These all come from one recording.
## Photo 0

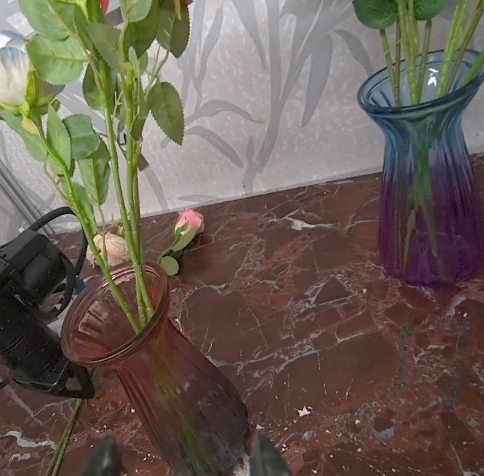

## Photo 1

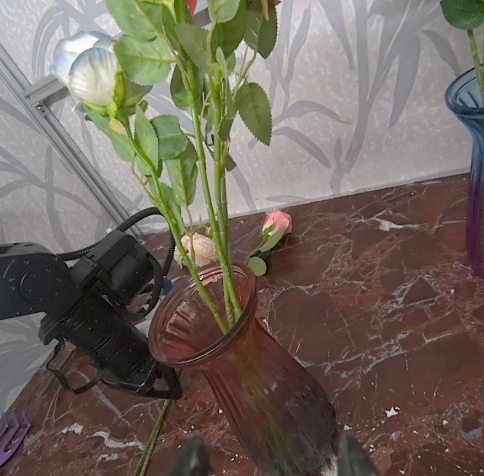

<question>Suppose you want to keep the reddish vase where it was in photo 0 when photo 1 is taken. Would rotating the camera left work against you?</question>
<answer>yes</answer>
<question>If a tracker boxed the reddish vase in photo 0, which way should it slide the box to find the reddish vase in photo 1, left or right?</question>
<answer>right</answer>
